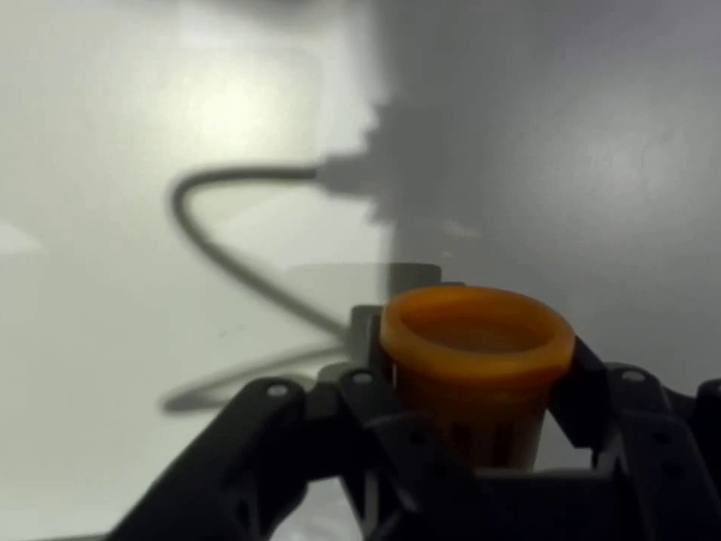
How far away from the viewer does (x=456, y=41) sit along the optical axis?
7.32 inches

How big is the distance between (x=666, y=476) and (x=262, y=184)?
0.152 metres

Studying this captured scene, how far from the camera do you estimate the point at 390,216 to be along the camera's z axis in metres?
0.200

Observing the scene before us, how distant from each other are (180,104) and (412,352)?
0.395 ft

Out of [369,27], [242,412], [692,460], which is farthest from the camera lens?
[369,27]

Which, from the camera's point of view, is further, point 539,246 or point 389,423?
point 539,246

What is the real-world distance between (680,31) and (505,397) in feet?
0.468

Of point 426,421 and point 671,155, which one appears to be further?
point 671,155

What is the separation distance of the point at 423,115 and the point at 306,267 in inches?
2.70

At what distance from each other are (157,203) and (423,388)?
12.1 cm

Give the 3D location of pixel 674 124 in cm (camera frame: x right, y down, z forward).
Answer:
(10.9, -5.1, 19.2)

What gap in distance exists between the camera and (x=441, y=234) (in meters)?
0.201

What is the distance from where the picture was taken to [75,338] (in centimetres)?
21.1

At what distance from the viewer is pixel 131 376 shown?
215 millimetres

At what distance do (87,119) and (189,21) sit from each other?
0.049 metres

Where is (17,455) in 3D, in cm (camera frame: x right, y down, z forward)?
(-13.8, 7.5, 22.3)

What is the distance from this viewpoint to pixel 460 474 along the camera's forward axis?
8.7cm

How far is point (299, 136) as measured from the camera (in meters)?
0.193

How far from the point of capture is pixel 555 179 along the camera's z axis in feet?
0.645

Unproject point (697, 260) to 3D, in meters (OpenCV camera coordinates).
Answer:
(0.124, -0.004, 0.203)

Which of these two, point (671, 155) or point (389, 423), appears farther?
point (671, 155)

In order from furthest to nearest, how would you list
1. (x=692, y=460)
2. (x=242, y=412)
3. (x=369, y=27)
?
(x=369, y=27), (x=242, y=412), (x=692, y=460)

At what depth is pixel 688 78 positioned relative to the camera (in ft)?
0.618
